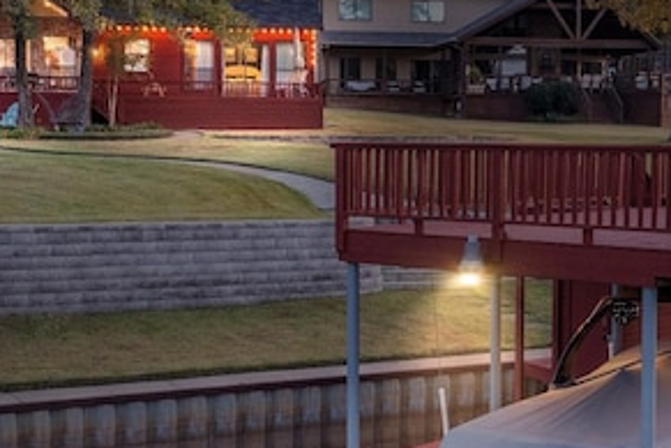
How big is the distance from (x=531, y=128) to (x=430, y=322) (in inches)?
1355

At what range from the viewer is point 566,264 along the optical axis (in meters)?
12.9

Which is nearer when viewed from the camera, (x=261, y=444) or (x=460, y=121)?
(x=261, y=444)

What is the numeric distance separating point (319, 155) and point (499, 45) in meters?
26.5

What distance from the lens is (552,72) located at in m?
70.5

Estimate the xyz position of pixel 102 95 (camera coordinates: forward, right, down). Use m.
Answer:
(51.21, -8.86, -4.86)

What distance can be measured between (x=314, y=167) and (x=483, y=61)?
41.8 meters

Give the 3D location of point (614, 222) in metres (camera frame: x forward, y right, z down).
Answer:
(12.72, 2.61, -0.01)

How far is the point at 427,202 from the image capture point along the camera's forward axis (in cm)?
1428

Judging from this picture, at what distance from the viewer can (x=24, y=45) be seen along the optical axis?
45.9 meters

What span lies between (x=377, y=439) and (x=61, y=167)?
17541mm

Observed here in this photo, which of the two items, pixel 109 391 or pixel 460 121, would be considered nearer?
pixel 109 391

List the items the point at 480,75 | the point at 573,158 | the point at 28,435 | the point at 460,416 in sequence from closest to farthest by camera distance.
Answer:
the point at 573,158 → the point at 28,435 → the point at 460,416 → the point at 480,75

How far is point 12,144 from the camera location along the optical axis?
1662 inches

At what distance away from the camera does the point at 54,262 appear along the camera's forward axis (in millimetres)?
25200

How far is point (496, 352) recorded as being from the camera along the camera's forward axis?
1725 centimetres

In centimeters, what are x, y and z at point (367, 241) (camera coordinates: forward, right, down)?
(1458, 35, 19)

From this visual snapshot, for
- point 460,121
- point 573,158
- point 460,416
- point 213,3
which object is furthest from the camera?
point 460,121

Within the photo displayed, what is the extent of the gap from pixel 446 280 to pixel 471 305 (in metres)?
1.28

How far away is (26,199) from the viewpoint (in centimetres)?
3078

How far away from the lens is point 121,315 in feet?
79.9

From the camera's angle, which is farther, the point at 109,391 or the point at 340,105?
the point at 340,105

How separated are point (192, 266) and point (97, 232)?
1977mm
